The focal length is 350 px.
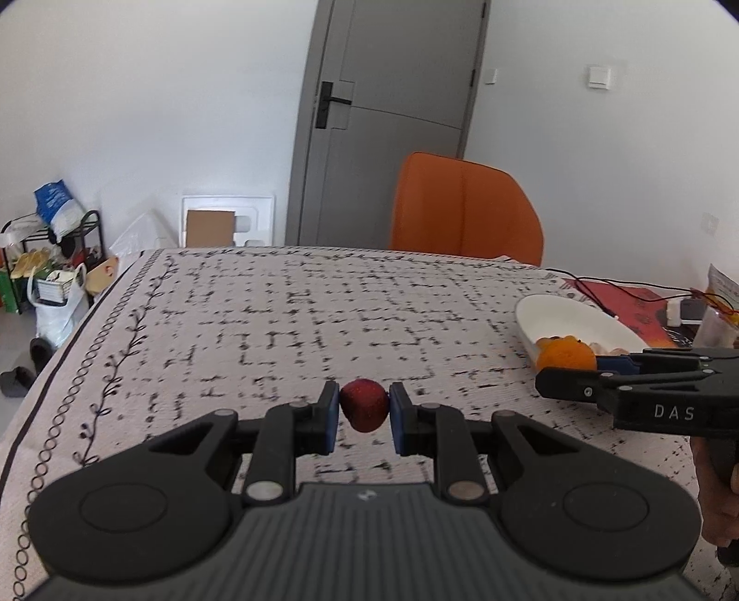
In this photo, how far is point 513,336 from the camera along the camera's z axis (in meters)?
0.358

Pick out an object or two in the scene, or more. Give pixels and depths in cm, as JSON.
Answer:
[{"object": "patterned tablecloth", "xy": [277, 315], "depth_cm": 31.7}]

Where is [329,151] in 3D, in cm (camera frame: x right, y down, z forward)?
(-17.8, -74.7, 150.1)

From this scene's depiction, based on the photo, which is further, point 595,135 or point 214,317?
point 595,135

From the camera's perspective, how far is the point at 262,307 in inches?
12.84

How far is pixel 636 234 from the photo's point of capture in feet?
2.535

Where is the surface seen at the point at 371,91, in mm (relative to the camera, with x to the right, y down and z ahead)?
(18, -1029, 1392)

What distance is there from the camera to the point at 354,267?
0.448 metres

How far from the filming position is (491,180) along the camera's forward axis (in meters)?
0.842

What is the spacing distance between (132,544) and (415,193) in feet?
2.481

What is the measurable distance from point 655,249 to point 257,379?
1.033 metres

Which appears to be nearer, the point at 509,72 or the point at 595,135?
the point at 595,135

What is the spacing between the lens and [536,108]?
1.113 meters

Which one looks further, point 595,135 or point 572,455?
point 595,135

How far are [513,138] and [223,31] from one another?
1395 mm

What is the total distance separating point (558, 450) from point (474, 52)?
1965mm

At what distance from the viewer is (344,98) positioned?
1384 millimetres

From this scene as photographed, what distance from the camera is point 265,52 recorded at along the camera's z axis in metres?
1.182
